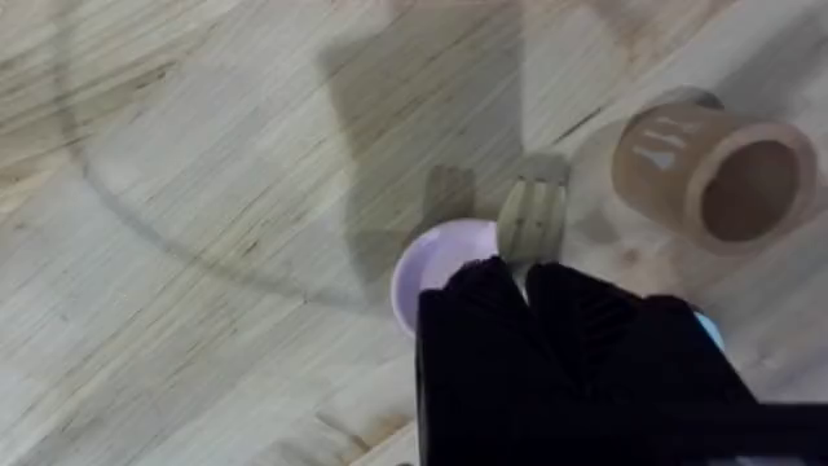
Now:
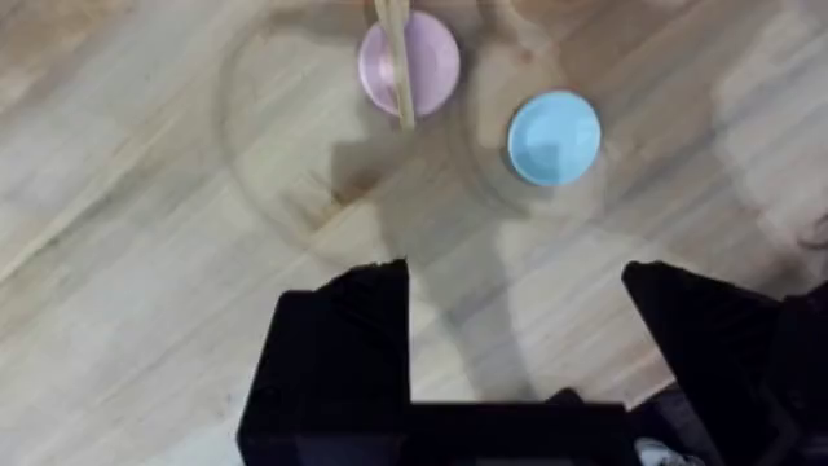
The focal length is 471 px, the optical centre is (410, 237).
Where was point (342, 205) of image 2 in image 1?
[364, 449]
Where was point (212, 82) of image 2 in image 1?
[167, 318]
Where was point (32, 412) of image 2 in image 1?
out of view
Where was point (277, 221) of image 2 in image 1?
out of view
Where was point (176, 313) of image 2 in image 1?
out of view
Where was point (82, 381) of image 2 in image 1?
out of view
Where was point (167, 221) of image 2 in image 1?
out of view
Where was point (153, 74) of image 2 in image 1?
[73, 313]
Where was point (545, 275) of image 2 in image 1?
out of view
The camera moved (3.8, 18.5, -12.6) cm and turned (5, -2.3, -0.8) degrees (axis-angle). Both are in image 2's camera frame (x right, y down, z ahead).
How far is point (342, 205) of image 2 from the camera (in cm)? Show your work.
Match in image 1: (364, 449)
Lens distortion: small
Without the rotation = (364, 449) rotated by (-5, 2.3, 0.8) degrees = (378, 499)
Parallax in y = 499 − 205 = 294 px
Pixels from centre = 499 − 237 = 262 px
Depth = (focal length × move down − pixels from centre × move ahead) ÷ parallax = (471 × 18.5 − 262 × (-12.6)) ÷ 294 = (8713.5 − (-3301.2)) ÷ 294 = 12014.7 ÷ 294 = 40.9 cm
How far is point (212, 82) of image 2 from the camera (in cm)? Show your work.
Match in image 1: (167, 318)
Lens distortion: small
Without the rotation = (167, 318) rotated by (-5, 2.3, 0.8) degrees = (185, 356)
Parallax in y = 356 − 82 = 274 px
Pixels from centre = 356 − 237 = 119 px
Depth = (focal length × move down − pixels from centre × move ahead) ÷ parallax = (471 × 18.5 − 119 × (-12.6)) ÷ 274 = (8713.5 − (-1499.4)) ÷ 274 = 10212.9 ÷ 274 = 37.3 cm
